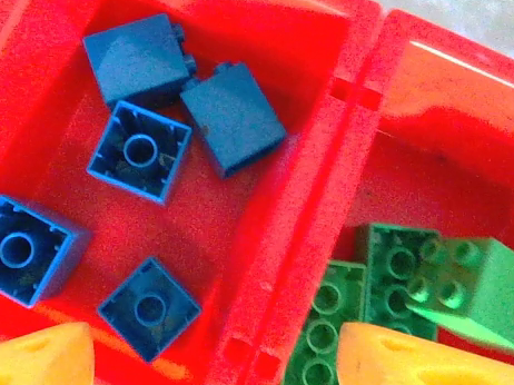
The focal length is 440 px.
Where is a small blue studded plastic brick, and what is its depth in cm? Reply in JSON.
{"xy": [150, 308], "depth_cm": 18.6}
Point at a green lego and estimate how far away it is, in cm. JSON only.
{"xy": [474, 286], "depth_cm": 15.3}
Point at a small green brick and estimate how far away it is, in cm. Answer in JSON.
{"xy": [389, 247], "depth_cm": 19.3}
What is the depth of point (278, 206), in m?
0.137
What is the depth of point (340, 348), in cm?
9.3
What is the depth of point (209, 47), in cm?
20.8
